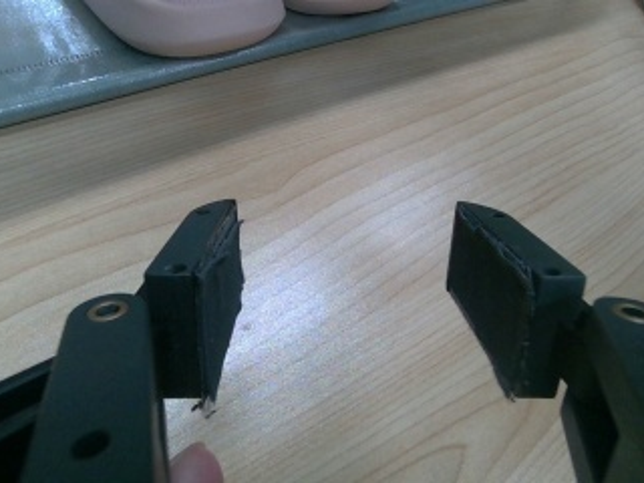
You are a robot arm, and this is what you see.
What's the camera depth reading for the point at 91,216?
(a) 8 cm
(b) 4 cm
(c) 32 cm
(d) 17 cm
Answer:
(d) 17 cm
What is the depth value of the point at 514,206?
(a) 22 cm
(b) 8 cm
(c) 13 cm
Answer:
(a) 22 cm
Find the distance between the point at 250,461 and the camera.
(a) 26 cm
(b) 91 cm
(c) 13 cm
(d) 48 cm
Answer:
(c) 13 cm
